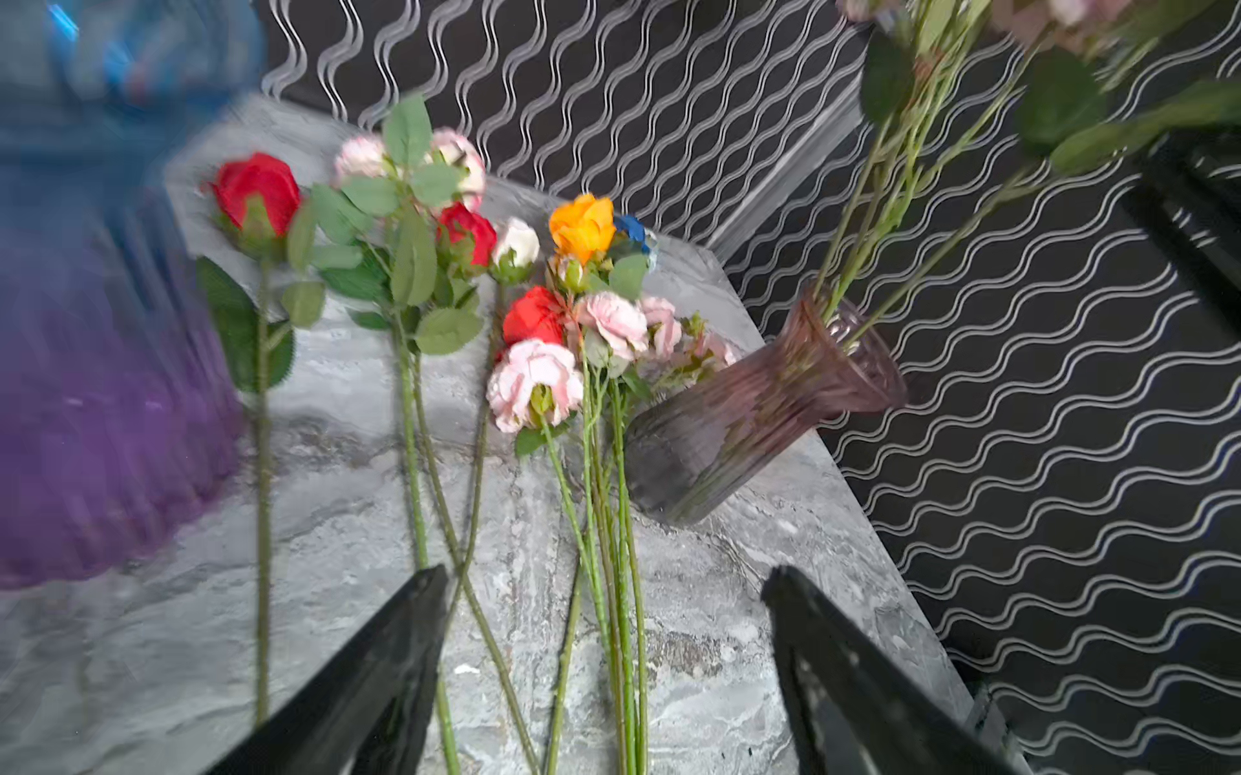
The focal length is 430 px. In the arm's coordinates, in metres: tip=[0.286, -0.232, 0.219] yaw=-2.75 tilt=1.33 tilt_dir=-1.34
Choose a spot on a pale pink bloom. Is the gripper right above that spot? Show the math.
Pale pink bloom: at (536, 361)
Where the gripper would land: (374, 750)
Gap right in the image ≈ 0.025 m
Gap up in the image ≈ 0.210 m
Image right, in the arm's axes = (cos(yaw), sin(yaw)) = (cos(-2.75), sin(-2.75)) = (-0.924, -0.382)
Image up, in the arm's axes = (-sin(yaw), cos(yaw)) = (0.382, -0.924)
Move = gap right · image right + gap up · image up = 0.025 · (-0.924, -0.382) + 0.210 · (0.382, -0.924) = (0.057, -0.204) m
New position = tip + move = (0.286, -0.232) + (0.057, -0.204) = (0.343, -0.436) m
Distance to move = √(0.057² + (-0.204)²) = 0.212 m
Lined up (within 0.02 m)? 0.212 ≥ 0.02, so no
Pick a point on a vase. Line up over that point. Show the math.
Vase: at (704, 440)
Where the gripper would land: (374, 750)
Gap right in the image ≈ 0.155 m
Gap up in the image ≈ 0.172 m
Image right, in the arm's axes = (cos(yaw), sin(yaw)) = (cos(-2.75), sin(-2.75)) = (-0.924, -0.382)
Image up, in the arm's axes = (-sin(yaw), cos(yaw)) = (0.382, -0.924)
Move = gap right · image right + gap up · image up = 0.155 · (-0.924, -0.382) + 0.172 · (0.382, -0.924) = (-0.078, -0.218) m
New position = tip + move = (0.286, -0.232) + (-0.078, -0.218) = (0.208, -0.450) m
Distance to move = √((-0.078)² + (-0.218)²) = 0.232 m
Lined up before the move (within 0.02 m)? 0.232 ≥ 0.02, so no
